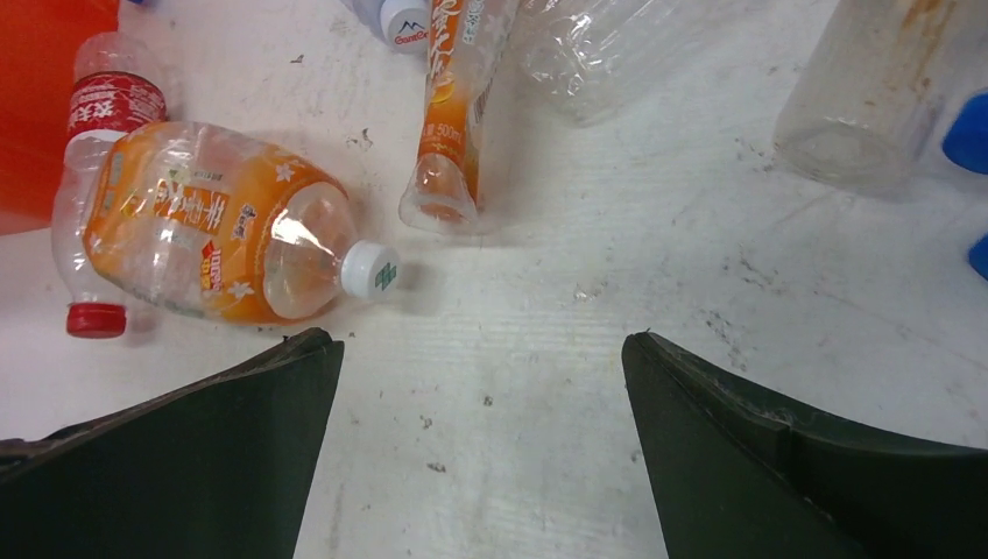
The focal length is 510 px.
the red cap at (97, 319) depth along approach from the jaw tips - 11 centimetres
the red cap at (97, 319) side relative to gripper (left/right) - left
